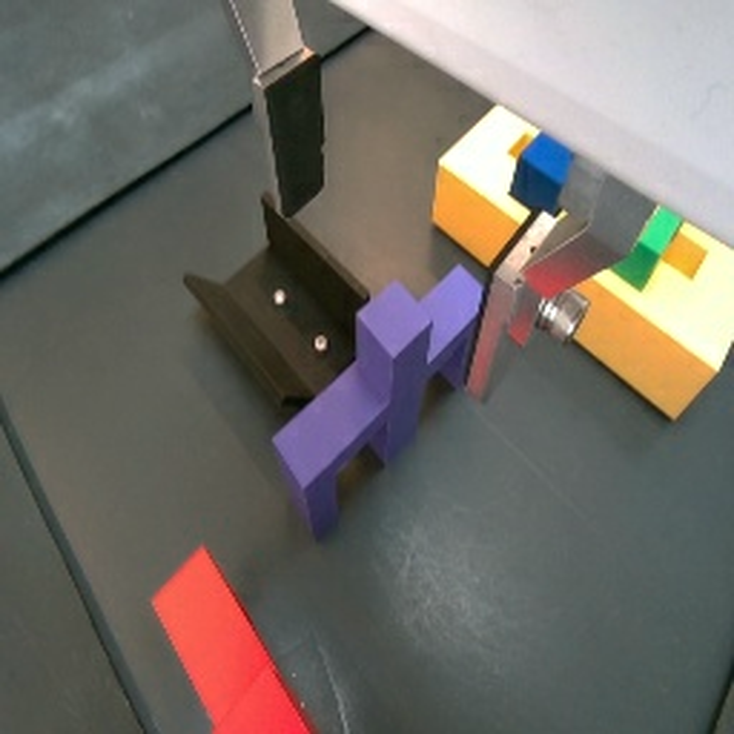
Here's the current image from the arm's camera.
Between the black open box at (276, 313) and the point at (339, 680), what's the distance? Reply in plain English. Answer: approx 208 millimeters
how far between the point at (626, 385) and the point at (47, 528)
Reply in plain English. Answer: Just about 419 millimeters.
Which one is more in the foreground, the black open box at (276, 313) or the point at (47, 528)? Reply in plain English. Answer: The point at (47, 528) is nearer.
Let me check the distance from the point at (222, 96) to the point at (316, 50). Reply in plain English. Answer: 127 millimeters or so.
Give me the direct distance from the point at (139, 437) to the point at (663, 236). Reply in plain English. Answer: The distance is about 383 millimeters.
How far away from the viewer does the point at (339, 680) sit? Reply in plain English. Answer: That's 260 millimeters.
